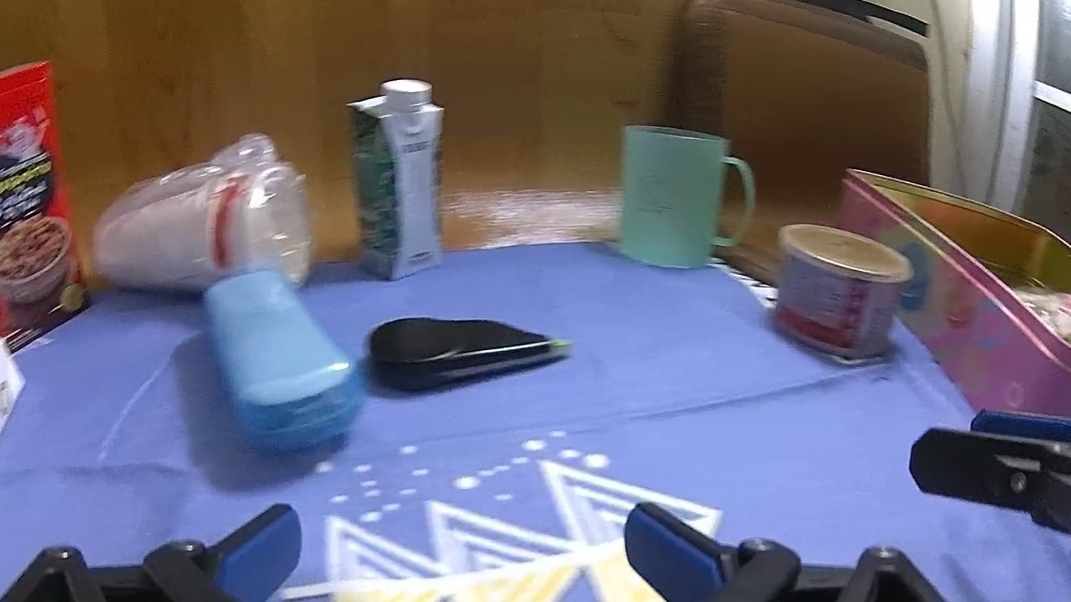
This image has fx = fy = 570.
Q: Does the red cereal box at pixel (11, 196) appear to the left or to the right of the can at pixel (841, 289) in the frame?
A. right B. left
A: B
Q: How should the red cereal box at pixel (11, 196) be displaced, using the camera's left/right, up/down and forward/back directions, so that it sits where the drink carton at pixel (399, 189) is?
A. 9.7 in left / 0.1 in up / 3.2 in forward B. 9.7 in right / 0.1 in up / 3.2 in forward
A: B
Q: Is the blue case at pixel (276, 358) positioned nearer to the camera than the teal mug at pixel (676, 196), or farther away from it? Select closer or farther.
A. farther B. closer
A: B
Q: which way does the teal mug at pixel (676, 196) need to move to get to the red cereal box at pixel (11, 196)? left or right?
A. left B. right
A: A
